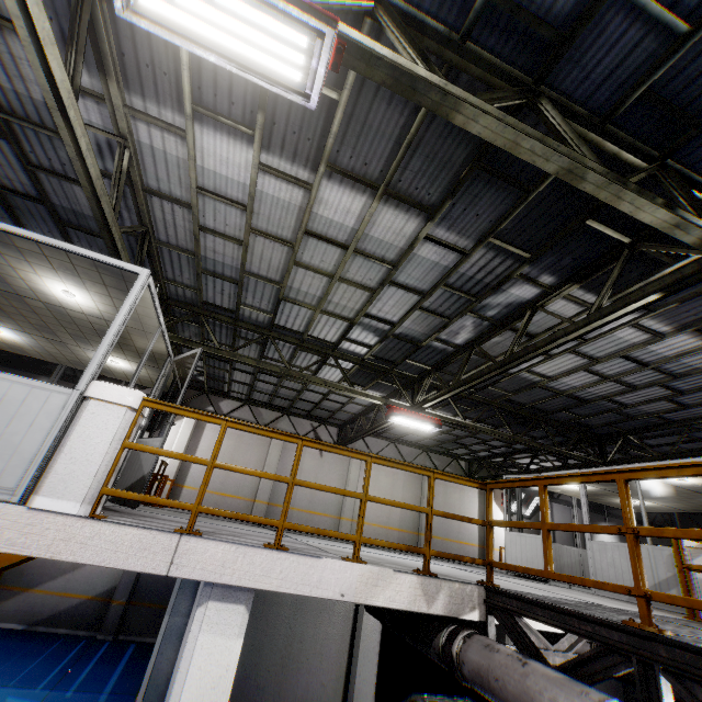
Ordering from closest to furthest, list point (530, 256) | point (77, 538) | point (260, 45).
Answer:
1. point (260, 45)
2. point (77, 538)
3. point (530, 256)

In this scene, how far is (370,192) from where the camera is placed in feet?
17.9

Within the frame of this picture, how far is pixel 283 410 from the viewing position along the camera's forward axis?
55.4 feet

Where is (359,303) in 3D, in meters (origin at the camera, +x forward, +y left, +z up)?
(8.10, -0.19, 1.10)

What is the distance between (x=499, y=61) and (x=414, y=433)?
1477 centimetres

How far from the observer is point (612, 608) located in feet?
16.1

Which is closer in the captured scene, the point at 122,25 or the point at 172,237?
the point at 122,25

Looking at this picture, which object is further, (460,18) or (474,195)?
(474,195)

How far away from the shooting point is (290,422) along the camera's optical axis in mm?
16844

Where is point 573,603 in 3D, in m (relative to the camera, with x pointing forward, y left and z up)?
(4.35, -2.75, -3.13)

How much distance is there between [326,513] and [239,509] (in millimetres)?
3784

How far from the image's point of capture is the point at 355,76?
4.10 m

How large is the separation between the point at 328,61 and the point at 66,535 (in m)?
4.94

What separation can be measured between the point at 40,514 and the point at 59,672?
10.1 meters

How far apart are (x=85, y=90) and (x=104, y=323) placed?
357 centimetres

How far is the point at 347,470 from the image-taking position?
16.9m

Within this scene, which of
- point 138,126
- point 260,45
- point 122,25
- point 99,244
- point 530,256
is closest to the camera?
point 260,45

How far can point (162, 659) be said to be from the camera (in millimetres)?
6180

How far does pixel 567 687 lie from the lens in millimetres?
2949

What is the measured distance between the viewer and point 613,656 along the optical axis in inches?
123

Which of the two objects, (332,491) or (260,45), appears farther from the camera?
(332,491)

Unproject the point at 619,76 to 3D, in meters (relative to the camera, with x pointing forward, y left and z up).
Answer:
(3.70, -2.82, 2.89)

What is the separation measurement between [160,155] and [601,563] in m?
12.9
